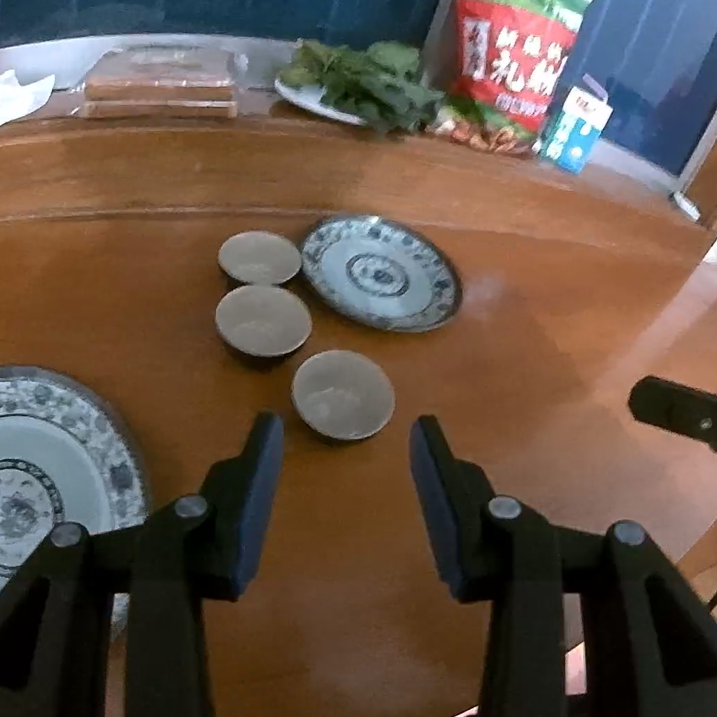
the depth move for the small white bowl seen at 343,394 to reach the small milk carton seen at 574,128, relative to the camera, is farther
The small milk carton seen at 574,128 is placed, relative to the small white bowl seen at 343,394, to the right in this shot.
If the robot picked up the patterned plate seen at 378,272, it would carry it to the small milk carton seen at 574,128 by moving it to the right in the frame.
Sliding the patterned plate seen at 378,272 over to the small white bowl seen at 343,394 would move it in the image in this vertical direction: down.
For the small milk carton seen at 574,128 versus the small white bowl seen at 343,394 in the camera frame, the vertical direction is up.
